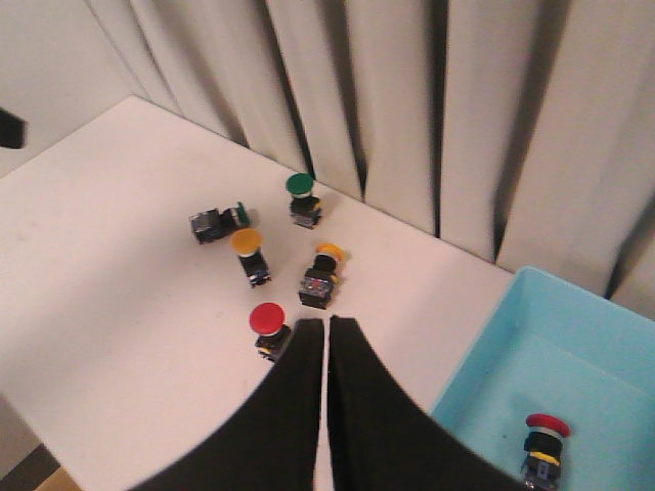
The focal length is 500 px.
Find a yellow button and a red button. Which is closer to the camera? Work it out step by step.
Yellow button: pixel (247, 239), depth ≈ 60.1 cm
Red button: pixel (267, 316), depth ≈ 53.0 cm
Compare the depths: 53.0 < 60.1
Answer: red button
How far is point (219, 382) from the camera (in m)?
0.571
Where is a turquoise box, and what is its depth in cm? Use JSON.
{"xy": [560, 352], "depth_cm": 54.0}
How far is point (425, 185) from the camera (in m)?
0.606
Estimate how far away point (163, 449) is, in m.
0.529
